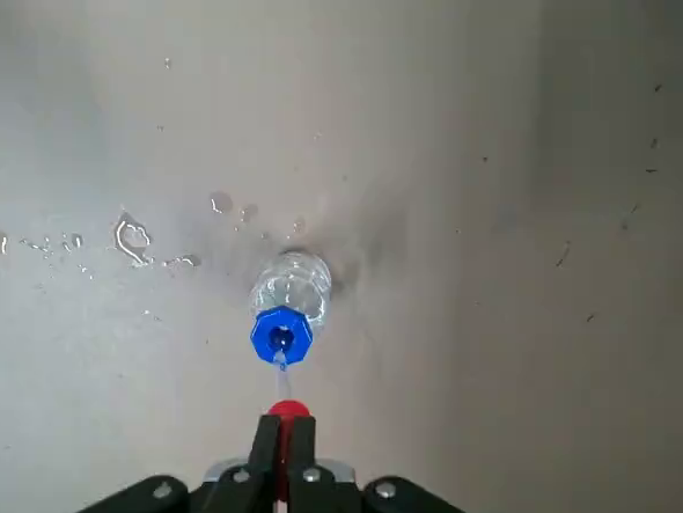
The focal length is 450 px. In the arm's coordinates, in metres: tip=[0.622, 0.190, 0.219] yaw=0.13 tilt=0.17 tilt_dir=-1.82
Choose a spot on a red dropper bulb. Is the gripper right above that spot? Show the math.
Red dropper bulb: pixel (286, 410)
Going straight down, the gripper lands at: (314, 307)
Offset right in the image ≈ -0.001 m
Offset up in the image ≈ 0.008 m (measured in the arm's xy plane; from this camera angle, the point appears below the landing spot)
Image right, in the arm's axes = (cos(yaw), sin(yaw)) = (cos(0.13), sin(0.13)) = (0.992, 0.130)
Image up, in the arm's axes = (-sin(yaw), cos(yaw)) = (-0.130, 0.992)
Move = offset right × image right + offset up × image up = -0.001 × (0.992, 0.130) + 0.008 × (-0.130, 0.992) = (-0.002, 0.008) m
Goal = tip + move = (0.622, 0.190) + (-0.002, 0.008) = (0.620, 0.198) m
Distance to move = √((-0.002)² + 0.008²) = 0.008 m
Lined up (within 0.02 m)? 0.008 < 0.02, so yes
